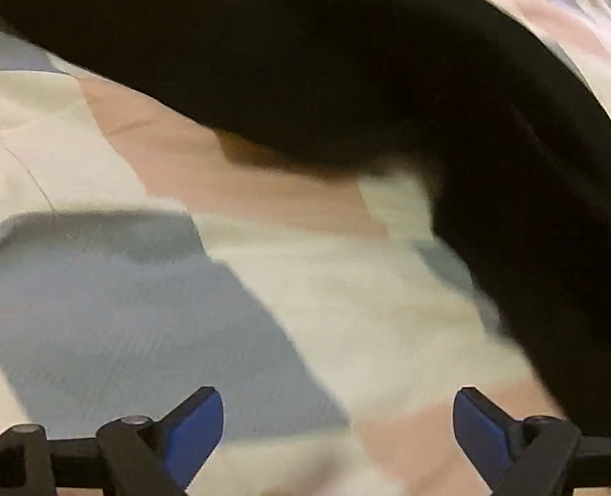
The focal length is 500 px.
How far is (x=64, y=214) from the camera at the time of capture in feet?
0.72

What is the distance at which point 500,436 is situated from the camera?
9.7 centimetres

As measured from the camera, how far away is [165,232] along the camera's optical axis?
0.767ft

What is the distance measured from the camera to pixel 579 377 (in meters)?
0.25

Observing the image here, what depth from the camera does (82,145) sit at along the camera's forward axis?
239 mm

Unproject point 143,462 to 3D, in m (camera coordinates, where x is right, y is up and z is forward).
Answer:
(-0.030, -0.037, 0.081)

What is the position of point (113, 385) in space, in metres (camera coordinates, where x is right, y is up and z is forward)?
(-0.080, -0.055, 0.193)

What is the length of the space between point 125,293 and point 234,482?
94 millimetres

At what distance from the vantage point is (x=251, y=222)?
257 millimetres

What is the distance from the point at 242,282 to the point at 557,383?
187 millimetres

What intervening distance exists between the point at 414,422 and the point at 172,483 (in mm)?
182

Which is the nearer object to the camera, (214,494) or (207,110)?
(214,494)

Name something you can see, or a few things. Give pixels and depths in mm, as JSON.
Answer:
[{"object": "long black garment", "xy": [322, 49], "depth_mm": 278}, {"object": "checked bedspread", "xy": [95, 291], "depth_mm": 208}]

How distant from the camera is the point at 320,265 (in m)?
0.26

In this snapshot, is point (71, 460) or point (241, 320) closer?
point (71, 460)

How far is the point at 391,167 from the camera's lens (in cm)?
31.2

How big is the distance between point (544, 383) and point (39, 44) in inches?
14.68

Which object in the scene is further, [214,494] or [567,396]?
[567,396]
